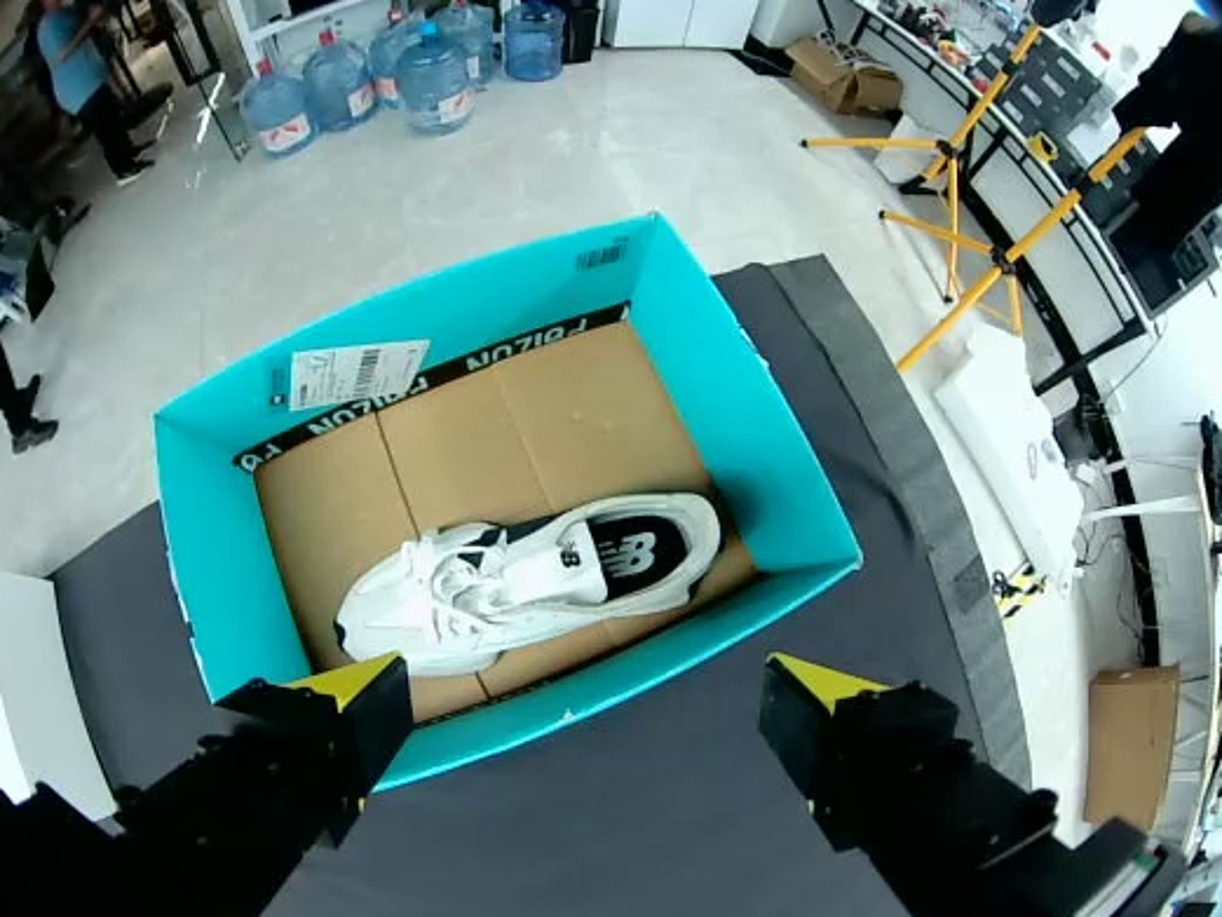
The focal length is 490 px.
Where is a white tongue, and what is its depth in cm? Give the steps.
Location: (557, 573)
Opposite edges: (505, 562), (599, 562)
Apparent size = 599 - 505 = 94 px
Real size ~ 6.1 cm
Distance = focal length * real size / apparent size = 490 * 6.1 / 94 = 31.8 cm
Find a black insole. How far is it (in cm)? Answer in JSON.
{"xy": [639, 549], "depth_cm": 36.4}
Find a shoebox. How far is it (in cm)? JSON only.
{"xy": [561, 374], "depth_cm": 44.2}
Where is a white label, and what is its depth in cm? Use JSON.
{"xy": [369, 369], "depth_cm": 34.9}
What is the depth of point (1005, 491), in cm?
127.3
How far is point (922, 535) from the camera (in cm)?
44.6
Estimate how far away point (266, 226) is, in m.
1.37
